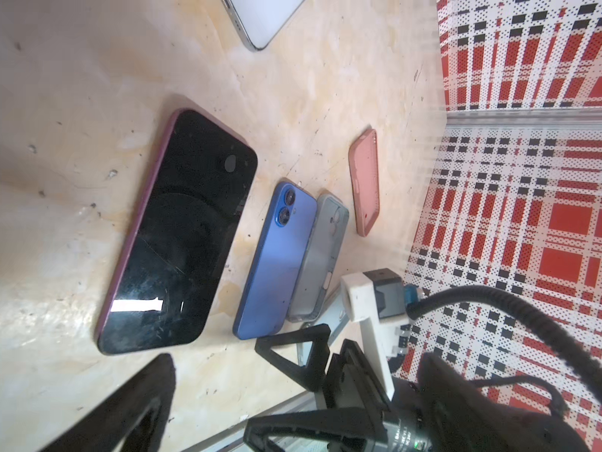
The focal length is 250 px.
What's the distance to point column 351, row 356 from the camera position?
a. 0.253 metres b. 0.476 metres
a
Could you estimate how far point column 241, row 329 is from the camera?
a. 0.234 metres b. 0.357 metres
a
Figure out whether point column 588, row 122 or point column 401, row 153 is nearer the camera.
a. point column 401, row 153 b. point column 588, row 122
a
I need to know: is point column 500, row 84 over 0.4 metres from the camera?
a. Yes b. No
a
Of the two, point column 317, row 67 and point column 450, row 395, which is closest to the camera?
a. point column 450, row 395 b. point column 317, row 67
a
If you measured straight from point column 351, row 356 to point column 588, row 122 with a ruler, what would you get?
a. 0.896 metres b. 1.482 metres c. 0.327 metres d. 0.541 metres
a
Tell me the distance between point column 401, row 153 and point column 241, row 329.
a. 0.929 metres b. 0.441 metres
b
